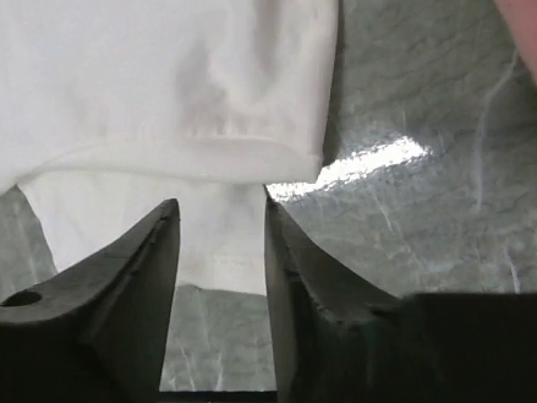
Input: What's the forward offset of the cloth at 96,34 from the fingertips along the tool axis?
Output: 11.9 cm
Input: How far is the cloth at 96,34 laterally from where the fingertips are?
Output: 6.7 cm left
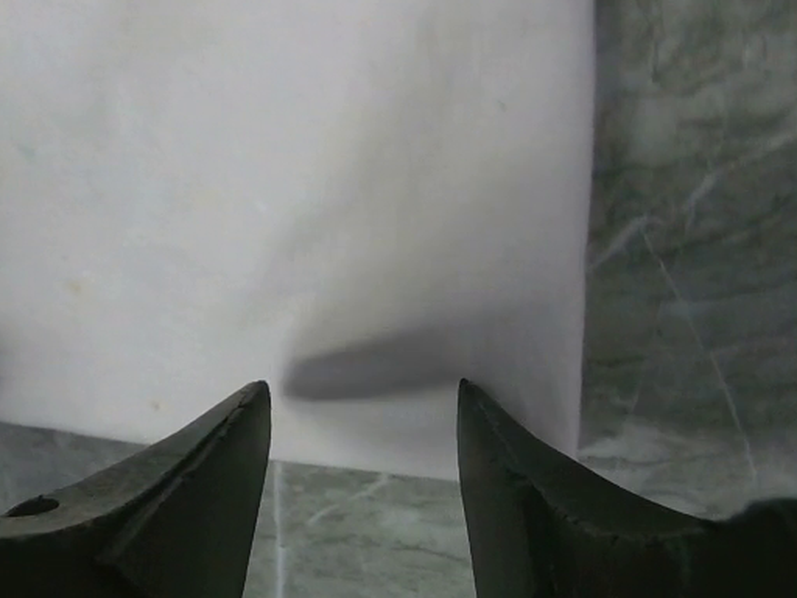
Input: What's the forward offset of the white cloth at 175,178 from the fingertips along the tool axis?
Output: 5.0 cm
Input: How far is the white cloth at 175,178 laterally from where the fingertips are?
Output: 5.0 cm left
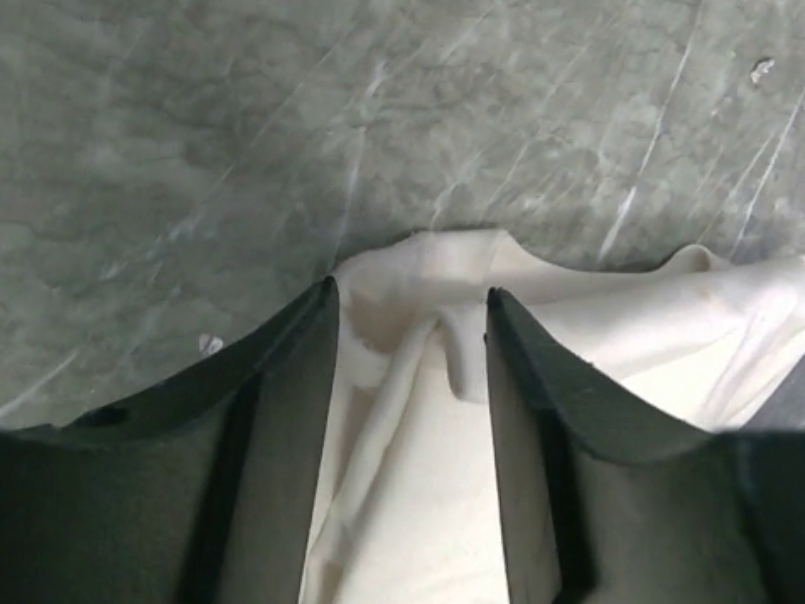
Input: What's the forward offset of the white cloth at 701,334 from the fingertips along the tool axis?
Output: 4.4 cm
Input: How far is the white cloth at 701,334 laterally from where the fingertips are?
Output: 10.4 cm right
